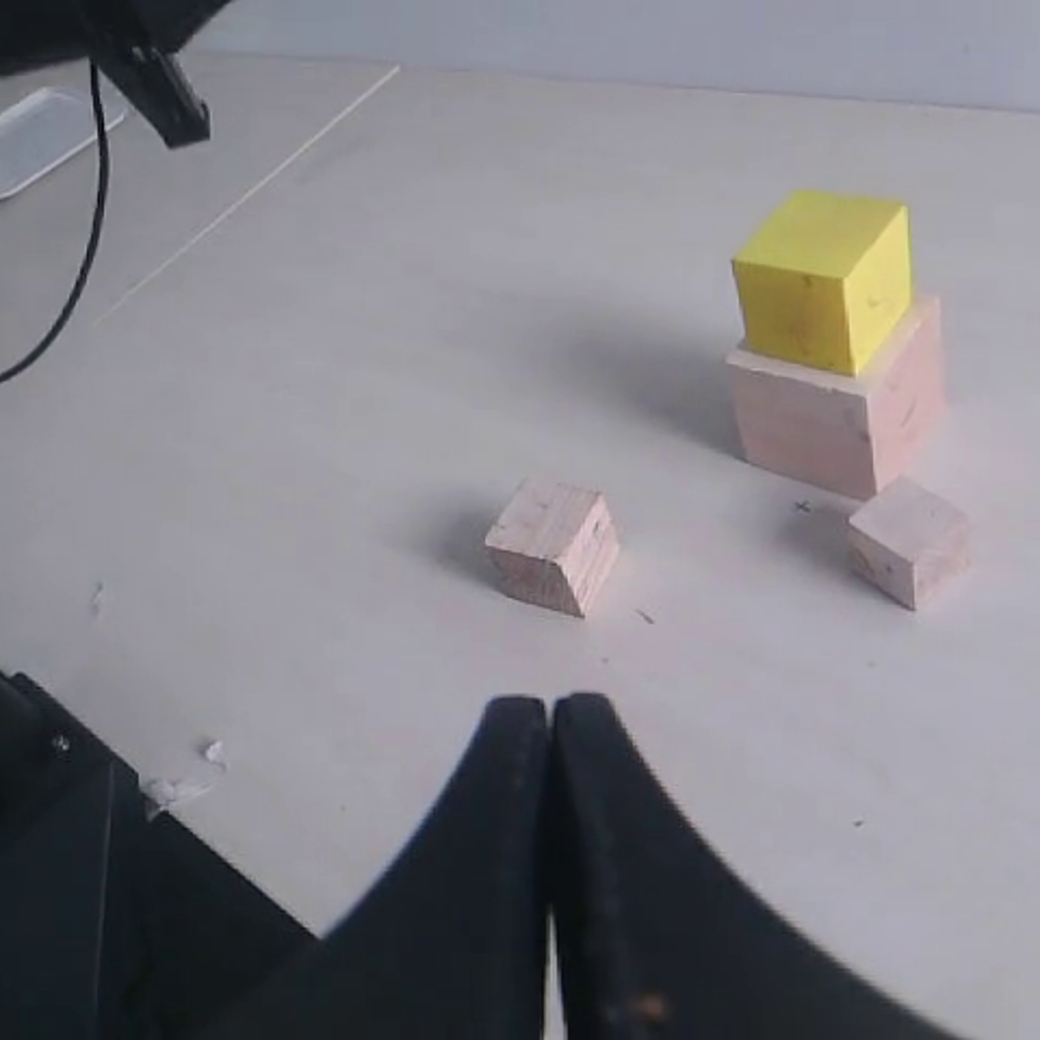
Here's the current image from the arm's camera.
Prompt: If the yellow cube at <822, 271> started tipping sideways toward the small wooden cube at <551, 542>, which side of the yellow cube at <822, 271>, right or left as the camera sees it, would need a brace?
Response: left

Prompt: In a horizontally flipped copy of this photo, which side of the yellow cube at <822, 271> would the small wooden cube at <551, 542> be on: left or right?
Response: right

